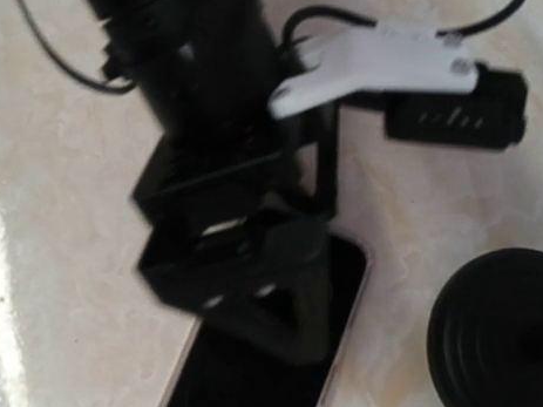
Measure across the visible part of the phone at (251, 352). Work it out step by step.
Physical size ≈ 7.2 cm
Opposite edges: (200, 328), (326, 389)
Apparent size = √((326 - 200)² + (389 - 328)²) = 140 px
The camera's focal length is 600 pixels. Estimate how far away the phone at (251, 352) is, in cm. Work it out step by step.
Distance = focal length · physical size / apparent size = 600 · 7.2 / 140 = 30.9 cm
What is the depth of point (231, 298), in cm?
21.4
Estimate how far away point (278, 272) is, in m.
0.194
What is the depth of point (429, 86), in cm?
19.9
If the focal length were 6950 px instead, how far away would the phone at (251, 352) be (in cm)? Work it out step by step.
Distance = focal length · physical size / apparent size = 6950 · 7.2 / 140 = 357.4 cm
